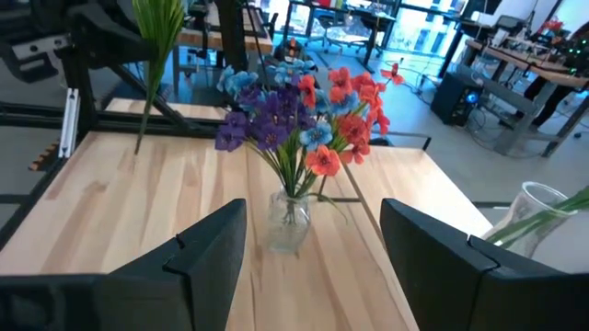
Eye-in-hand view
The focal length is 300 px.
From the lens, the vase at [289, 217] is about 47.1 cm away.
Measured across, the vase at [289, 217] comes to 6.9 cm.
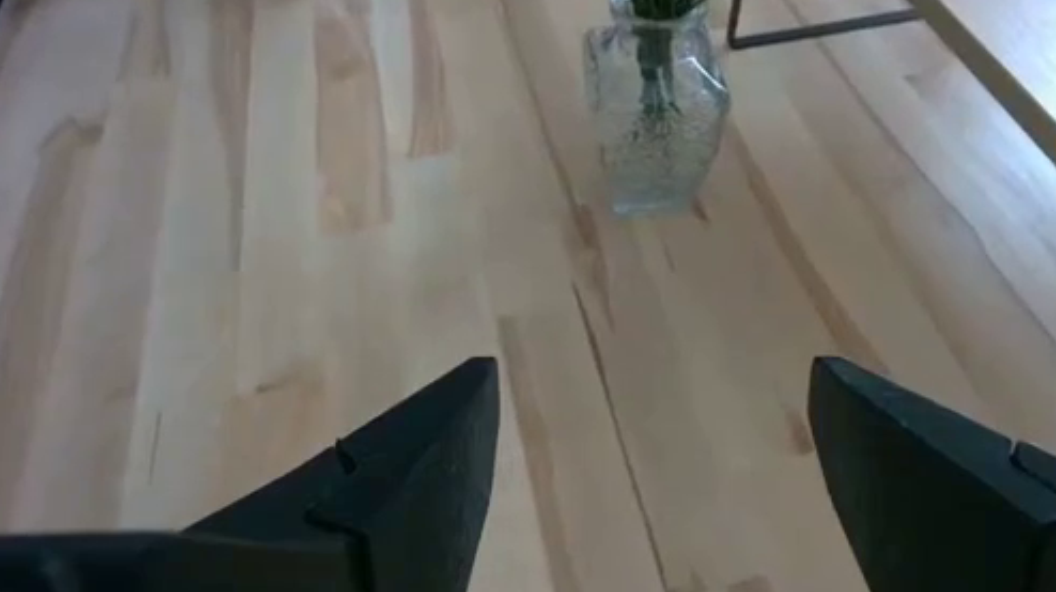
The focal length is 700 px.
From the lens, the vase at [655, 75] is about 32.3 cm away.
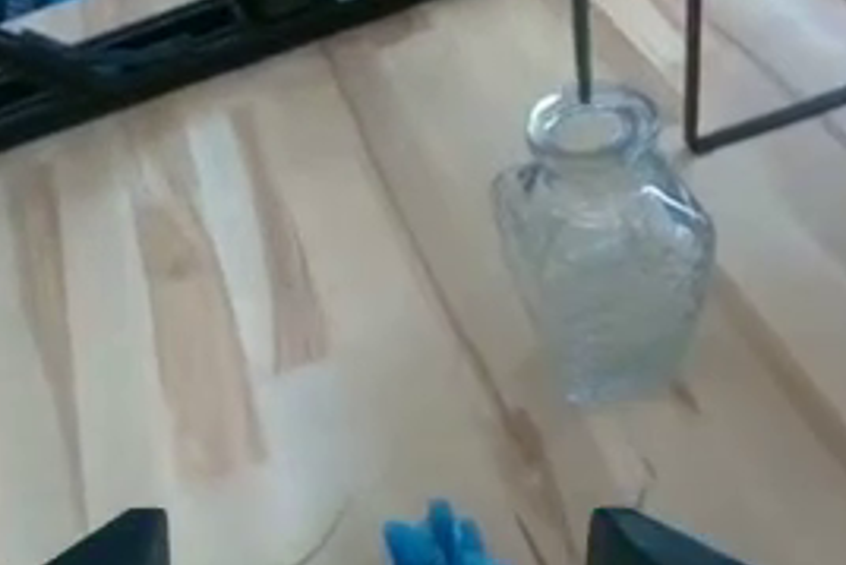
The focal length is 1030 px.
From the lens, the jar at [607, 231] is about 35.9 cm away.
